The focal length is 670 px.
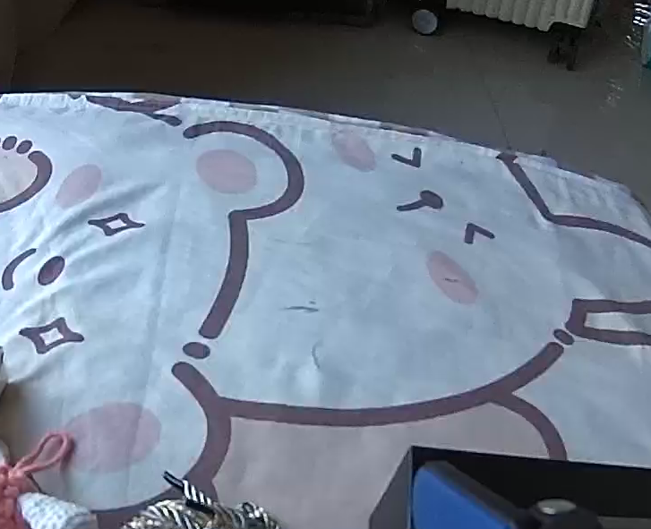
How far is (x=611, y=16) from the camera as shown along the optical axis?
1.305m

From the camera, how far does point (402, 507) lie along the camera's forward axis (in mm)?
240

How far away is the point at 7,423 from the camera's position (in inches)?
11.85

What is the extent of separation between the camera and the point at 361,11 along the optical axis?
3.588 ft

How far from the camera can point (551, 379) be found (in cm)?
38.2

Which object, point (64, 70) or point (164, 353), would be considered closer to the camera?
point (164, 353)

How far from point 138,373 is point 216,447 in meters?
0.060

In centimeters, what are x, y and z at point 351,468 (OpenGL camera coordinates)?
(1.5, -10.0, -31.9)

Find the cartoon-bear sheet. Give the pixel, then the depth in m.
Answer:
[369, 257], 0.434 m

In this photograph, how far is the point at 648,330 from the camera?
42.7 centimetres

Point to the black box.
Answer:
(584, 490)

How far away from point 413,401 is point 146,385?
0.143m

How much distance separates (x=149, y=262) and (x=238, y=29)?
768 millimetres

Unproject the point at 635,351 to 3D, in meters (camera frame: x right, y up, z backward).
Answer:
(0.209, -0.054, -0.410)

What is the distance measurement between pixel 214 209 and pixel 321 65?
0.619m

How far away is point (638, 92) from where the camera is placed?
3.773 ft

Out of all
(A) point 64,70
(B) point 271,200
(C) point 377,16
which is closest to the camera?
(B) point 271,200

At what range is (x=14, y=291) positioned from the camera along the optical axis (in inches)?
14.49

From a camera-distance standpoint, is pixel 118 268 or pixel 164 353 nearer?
pixel 164 353
